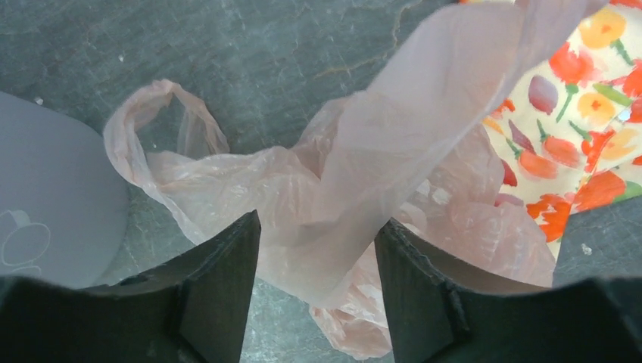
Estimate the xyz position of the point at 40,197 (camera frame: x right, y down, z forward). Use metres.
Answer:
(-0.189, 0.010, 0.220)

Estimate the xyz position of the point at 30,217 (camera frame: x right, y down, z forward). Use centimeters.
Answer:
(-19.0, 2.3, 21.3)

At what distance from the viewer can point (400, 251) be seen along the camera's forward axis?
10.2 centimetres

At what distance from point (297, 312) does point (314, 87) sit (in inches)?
8.15

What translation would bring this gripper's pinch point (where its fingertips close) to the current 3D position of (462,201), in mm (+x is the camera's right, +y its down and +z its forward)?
(84, -6, 38)

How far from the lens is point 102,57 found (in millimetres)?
327

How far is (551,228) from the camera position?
0.230 meters

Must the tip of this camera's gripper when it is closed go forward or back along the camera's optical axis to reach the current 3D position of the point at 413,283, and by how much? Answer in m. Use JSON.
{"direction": "back", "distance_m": 0.062}

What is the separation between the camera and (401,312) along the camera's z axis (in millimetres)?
101

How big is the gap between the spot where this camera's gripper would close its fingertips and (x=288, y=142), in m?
0.165

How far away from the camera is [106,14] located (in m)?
0.328

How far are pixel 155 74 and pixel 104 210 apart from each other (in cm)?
13.9

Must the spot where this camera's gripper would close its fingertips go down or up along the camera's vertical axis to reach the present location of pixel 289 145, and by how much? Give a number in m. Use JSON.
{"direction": "up", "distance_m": 0.051}

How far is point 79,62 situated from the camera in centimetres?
32.9

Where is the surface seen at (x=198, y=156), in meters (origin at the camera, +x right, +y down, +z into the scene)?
(-0.112, -0.025, 0.302)

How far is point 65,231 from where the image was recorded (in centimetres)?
24.2

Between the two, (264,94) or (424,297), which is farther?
(264,94)

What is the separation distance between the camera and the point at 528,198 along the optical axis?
0.786 ft

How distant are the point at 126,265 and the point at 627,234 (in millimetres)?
449

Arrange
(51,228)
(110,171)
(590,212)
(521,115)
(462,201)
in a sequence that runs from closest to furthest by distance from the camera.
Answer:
(462,201), (51,228), (521,115), (590,212), (110,171)

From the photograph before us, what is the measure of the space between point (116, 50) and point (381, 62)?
263 millimetres

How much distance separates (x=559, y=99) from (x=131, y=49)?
38.5 centimetres

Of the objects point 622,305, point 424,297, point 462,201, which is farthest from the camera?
point 462,201

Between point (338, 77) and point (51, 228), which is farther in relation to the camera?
point (338, 77)

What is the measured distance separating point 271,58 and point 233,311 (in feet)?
0.852

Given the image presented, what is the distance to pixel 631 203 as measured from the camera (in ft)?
0.892

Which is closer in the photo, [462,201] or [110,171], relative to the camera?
[462,201]
